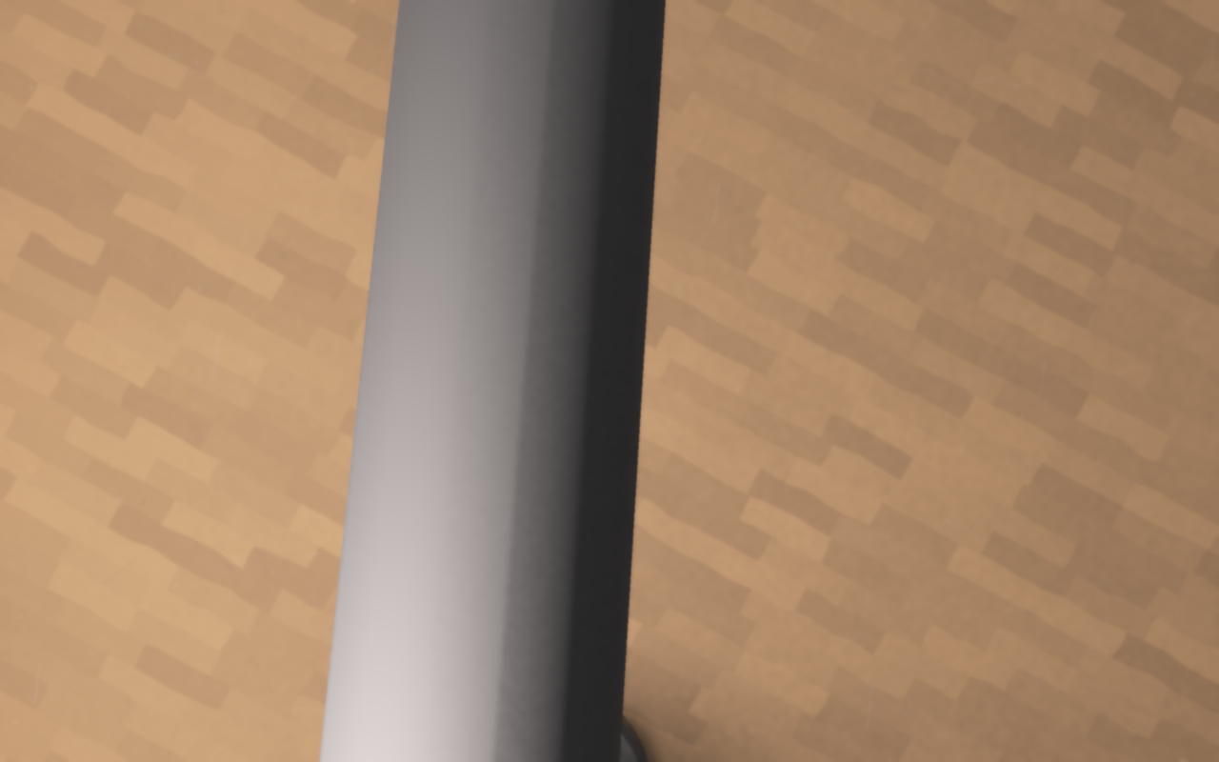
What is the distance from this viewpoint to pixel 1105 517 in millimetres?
903

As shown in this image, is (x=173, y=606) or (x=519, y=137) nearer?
(x=519, y=137)

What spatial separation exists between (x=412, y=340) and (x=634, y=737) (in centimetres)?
55.1

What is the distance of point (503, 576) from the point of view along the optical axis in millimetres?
330

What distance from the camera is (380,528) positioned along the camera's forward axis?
33.9 centimetres

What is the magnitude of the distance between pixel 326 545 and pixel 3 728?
0.592ft

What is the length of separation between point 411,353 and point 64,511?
606 millimetres

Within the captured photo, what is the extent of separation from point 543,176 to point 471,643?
0.090m

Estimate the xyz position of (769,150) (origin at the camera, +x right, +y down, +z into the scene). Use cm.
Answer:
(7.9, -11.4, 91.1)

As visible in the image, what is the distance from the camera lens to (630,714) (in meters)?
0.898

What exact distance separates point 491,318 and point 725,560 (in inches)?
22.52

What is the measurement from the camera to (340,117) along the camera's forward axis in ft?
2.991

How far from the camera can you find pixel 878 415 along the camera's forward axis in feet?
2.969

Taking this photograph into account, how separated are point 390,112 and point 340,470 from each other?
54.6 cm

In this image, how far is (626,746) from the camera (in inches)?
33.96

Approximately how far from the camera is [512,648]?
1.074 feet

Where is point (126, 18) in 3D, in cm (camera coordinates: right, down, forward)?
(-24.0, -18.0, 91.4)

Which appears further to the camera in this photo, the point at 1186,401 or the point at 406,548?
the point at 1186,401

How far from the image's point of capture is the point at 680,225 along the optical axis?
2.983 feet

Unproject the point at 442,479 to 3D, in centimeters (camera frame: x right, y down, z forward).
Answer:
(-3.0, 1.8, 33.5)
